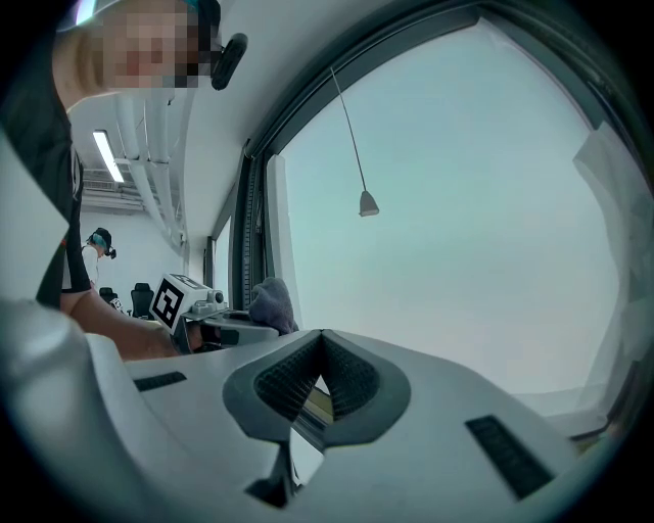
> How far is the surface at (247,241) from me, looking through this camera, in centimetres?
Roughly 44.6 cm.
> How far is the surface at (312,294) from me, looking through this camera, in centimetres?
Roughly 41.2 cm.
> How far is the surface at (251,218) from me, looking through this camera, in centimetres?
Roughly 46.3 cm.
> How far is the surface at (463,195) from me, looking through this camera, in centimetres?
Roughly 18.2 cm.
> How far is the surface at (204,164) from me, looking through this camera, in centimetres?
Roughly 58.4 cm.
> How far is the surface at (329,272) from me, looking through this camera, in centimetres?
Roughly 37.3 cm.
